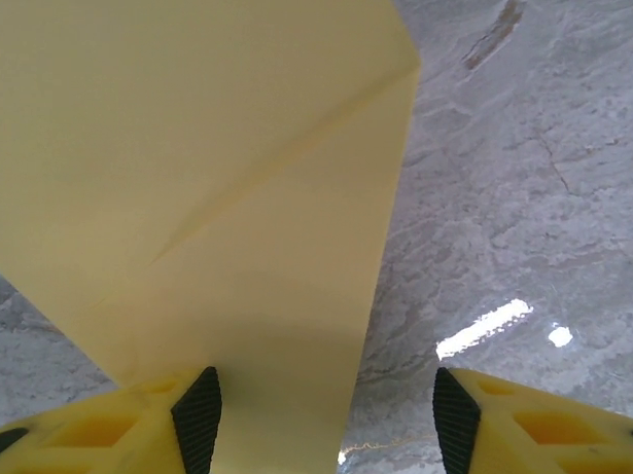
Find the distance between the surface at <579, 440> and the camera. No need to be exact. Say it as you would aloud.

Six centimetres.

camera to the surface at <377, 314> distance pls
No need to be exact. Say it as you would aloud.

Eleven centimetres.

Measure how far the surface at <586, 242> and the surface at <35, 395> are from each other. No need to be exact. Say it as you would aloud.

Sixteen centimetres.

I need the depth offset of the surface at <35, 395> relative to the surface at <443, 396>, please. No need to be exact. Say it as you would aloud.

Two centimetres.

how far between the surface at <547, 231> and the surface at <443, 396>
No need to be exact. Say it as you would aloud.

Six centimetres.

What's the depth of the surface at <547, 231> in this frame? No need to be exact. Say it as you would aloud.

Eleven centimetres.

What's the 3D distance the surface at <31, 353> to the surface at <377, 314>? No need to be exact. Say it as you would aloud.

Nine centimetres.

